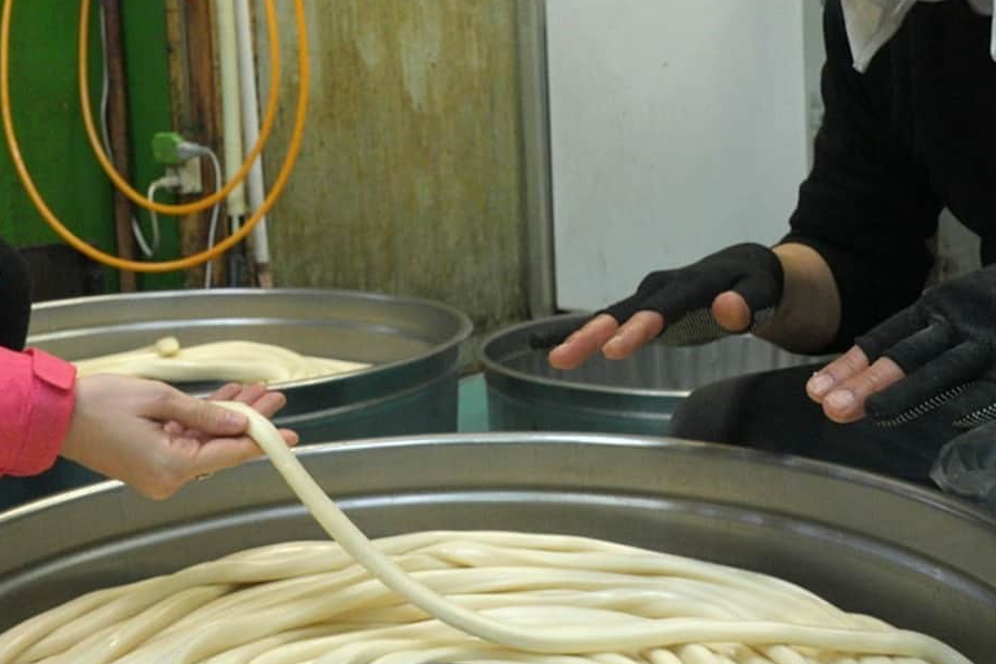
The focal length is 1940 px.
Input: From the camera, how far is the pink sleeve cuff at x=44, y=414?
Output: Maybe 130.8 cm.
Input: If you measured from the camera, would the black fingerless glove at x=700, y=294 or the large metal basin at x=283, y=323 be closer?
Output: The black fingerless glove, I think.
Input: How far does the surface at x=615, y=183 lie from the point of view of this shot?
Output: The surface at x=615, y=183 sits about 295.4 cm away.
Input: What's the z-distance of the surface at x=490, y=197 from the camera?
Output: About 306.3 cm.
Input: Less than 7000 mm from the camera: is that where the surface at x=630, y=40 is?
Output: yes
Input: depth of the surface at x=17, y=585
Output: Close to 140.4 cm.
